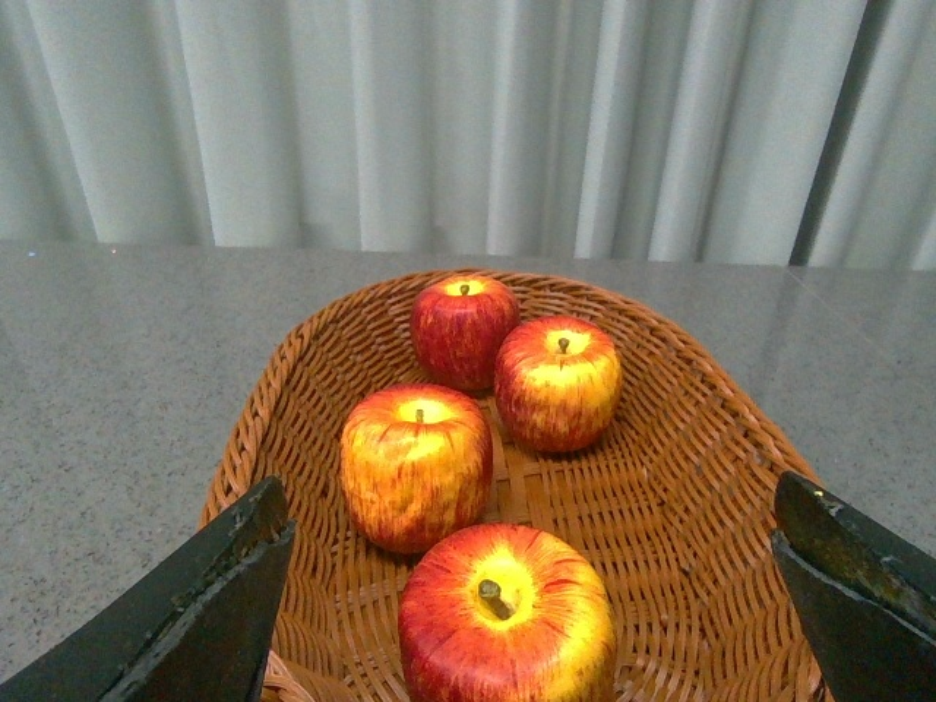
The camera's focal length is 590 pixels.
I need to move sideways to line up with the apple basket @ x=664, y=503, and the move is 9 cm to the right.
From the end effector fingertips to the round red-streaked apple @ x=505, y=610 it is 9 cm.
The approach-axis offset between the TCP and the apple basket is 14 cm.
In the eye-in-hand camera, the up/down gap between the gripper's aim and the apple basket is 14 cm down.
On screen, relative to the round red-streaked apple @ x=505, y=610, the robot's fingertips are higher.
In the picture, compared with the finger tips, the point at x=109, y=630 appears lower.
